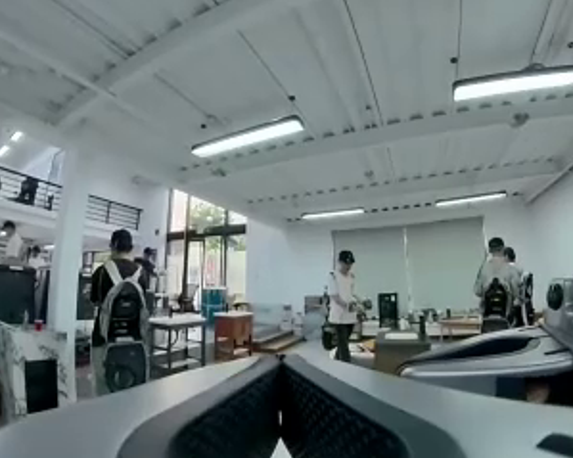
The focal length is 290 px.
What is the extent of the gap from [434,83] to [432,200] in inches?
118.00

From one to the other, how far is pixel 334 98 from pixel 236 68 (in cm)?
94.8

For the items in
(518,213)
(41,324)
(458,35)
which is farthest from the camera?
(518,213)

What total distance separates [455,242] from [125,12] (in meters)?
5.759

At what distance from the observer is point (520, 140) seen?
3172mm

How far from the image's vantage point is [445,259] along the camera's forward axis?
5.089m

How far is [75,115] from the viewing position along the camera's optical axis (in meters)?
2.236

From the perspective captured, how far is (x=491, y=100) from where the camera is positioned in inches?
96.04

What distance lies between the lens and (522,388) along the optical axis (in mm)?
120

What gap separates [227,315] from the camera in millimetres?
4583

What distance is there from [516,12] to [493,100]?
47.53 inches

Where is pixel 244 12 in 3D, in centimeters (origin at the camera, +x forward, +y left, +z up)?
(139.5, 23.5, 123.3)

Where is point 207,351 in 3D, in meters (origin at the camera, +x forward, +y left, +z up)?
(4.570, 1.299, -2.061)

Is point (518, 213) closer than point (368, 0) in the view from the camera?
No

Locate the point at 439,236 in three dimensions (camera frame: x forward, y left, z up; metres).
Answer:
(5.123, -2.885, -0.163)

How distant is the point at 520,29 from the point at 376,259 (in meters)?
4.399

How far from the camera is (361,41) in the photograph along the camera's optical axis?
5.987 feet

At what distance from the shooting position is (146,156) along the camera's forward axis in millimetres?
3438

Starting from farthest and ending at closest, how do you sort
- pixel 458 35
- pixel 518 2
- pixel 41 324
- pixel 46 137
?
pixel 46 137 > pixel 41 324 > pixel 458 35 > pixel 518 2

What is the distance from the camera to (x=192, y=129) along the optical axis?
300.3 cm

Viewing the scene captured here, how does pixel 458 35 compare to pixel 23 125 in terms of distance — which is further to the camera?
pixel 23 125

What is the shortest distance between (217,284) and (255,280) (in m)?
0.734

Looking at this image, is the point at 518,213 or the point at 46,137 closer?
the point at 46,137
